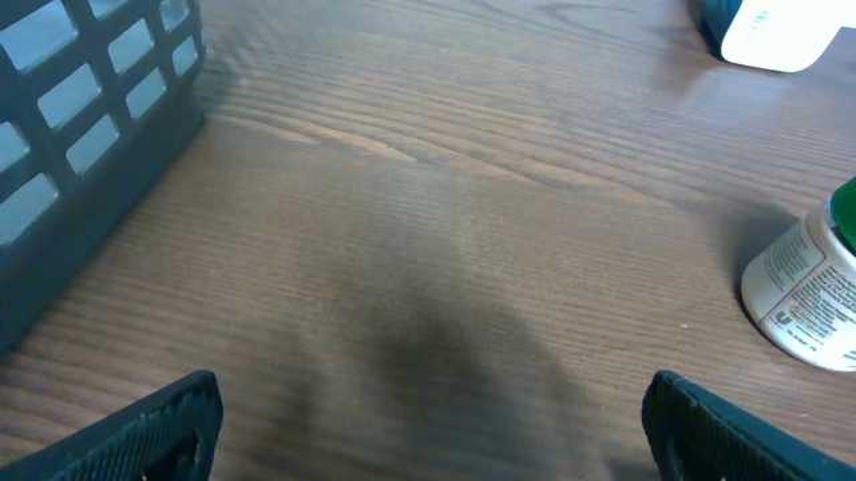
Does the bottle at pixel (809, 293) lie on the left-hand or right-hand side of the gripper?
From what I can see, right.
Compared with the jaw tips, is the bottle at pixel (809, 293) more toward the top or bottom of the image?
The bottle at pixel (809, 293) is nearer the top of the image than the jaw tips.
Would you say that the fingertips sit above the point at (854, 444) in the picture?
Yes.
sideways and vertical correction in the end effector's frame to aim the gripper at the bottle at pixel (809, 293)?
The gripper should go 165 mm to the right and 31 mm down.
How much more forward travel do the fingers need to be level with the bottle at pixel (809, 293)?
About 87 mm along the axis.
